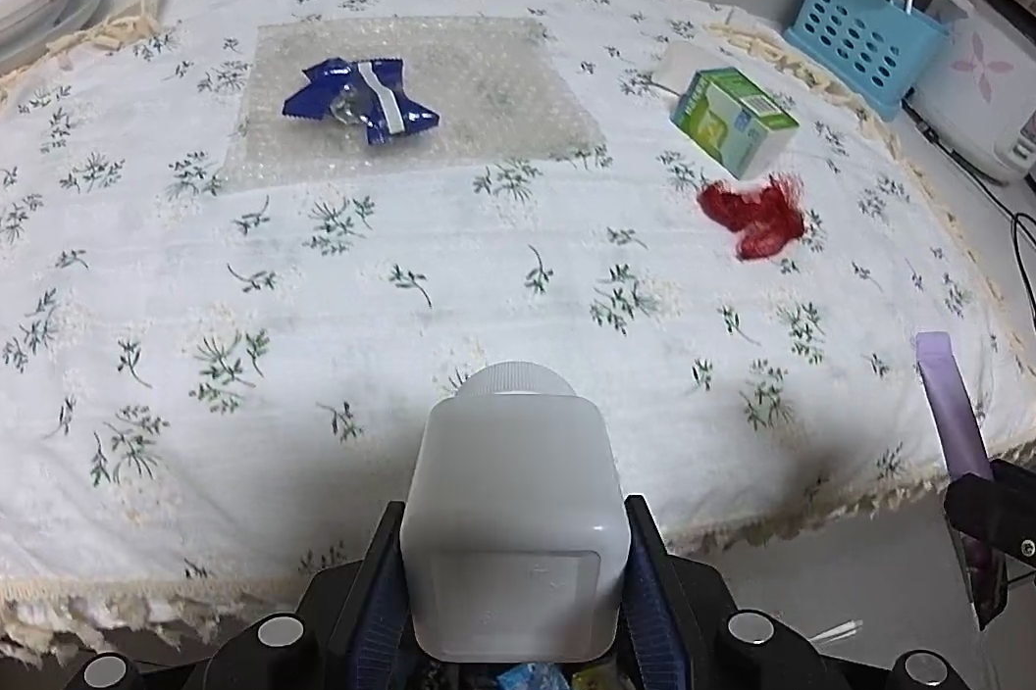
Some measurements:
Can you estimate how wide the white bottle at pixel (515, 534) actually is? Give it in centimetres. Number only.
Answer: 3.7
Farther one, the white bottle at pixel (515, 534) or the white rice cooker at pixel (984, 82)?
Answer: white rice cooker
camera to the blue basket at pixel (874, 43) distance pls
Give it in centimetres. Number only.
Answer: 48.5
